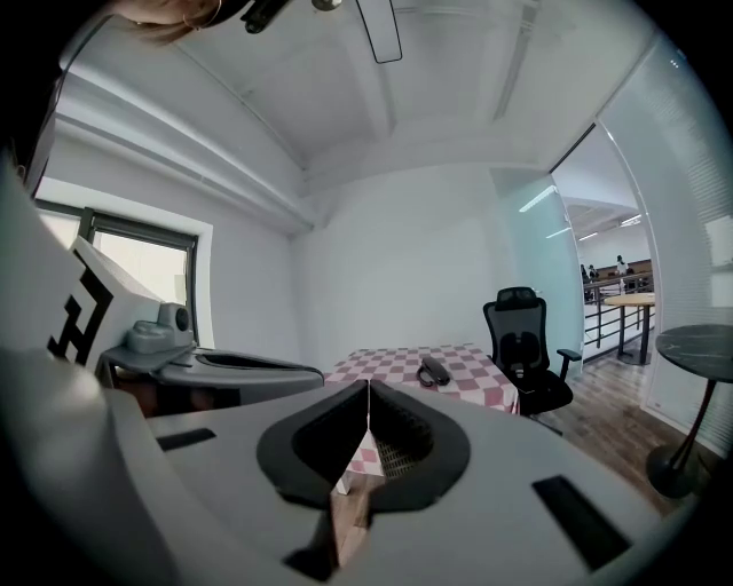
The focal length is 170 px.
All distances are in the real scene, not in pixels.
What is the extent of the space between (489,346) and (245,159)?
2.988 meters

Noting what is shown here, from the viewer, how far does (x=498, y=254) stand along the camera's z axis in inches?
56.96

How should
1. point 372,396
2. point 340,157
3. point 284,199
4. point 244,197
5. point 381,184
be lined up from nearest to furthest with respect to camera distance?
1. point 372,396
2. point 244,197
3. point 284,199
4. point 381,184
5. point 340,157

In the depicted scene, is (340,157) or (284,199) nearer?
(284,199)

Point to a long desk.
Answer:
(627,302)

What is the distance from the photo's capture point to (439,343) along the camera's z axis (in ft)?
5.136

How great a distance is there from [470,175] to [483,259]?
94.6cm

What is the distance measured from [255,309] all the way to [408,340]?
147.2cm

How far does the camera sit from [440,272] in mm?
1589

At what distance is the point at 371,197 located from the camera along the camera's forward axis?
5.791ft

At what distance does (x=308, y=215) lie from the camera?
5.644 ft

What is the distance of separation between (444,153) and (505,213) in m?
0.983

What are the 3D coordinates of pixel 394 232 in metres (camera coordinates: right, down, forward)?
(0.264, -0.615, 1.698)

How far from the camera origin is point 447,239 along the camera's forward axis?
1.577 m

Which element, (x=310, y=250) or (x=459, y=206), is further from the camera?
(x=310, y=250)

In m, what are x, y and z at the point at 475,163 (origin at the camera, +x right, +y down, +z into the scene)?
(1.197, -1.455, 1.478)

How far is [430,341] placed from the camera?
1587 millimetres

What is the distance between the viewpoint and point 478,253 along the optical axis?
150.4 cm
